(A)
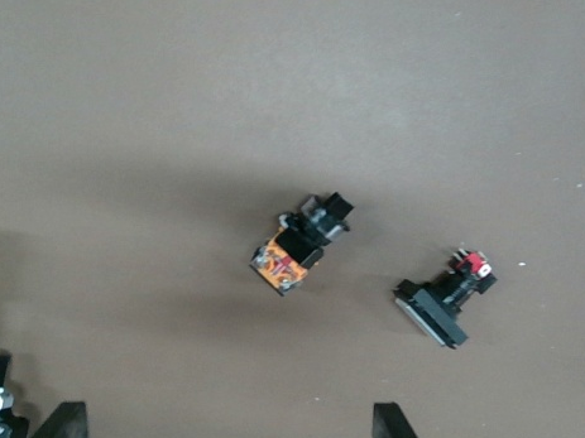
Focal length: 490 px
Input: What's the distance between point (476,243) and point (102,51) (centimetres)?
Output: Looks like 30.0cm.
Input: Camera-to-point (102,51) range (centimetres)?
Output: It's 34.0cm away.
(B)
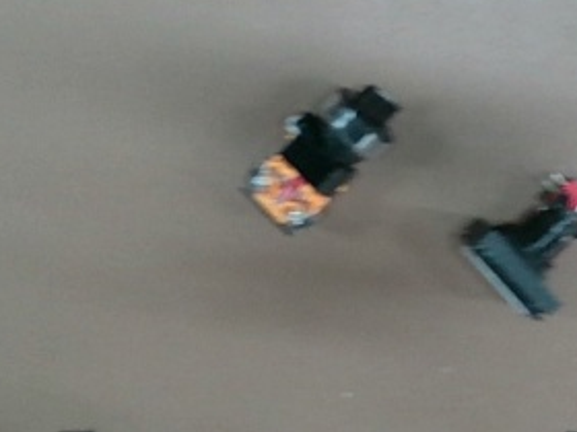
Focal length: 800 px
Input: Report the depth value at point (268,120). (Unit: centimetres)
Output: 39.3cm from the camera.
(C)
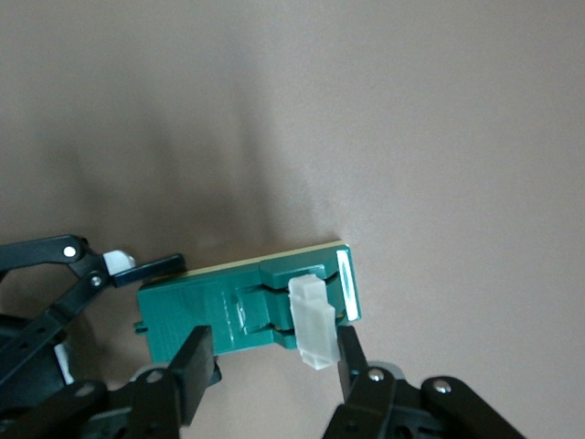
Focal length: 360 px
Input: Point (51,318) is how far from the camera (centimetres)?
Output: Point (51,318) sits about 17.0cm away.
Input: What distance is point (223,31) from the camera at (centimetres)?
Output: Point (223,31) sits about 20.9cm away.
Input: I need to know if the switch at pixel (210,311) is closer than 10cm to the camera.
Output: no
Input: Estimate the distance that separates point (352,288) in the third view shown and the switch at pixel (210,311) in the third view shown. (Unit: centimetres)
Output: The distance is about 8.0cm.
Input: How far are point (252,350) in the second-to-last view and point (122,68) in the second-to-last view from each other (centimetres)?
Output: Roughly 15.7cm in a straight line.
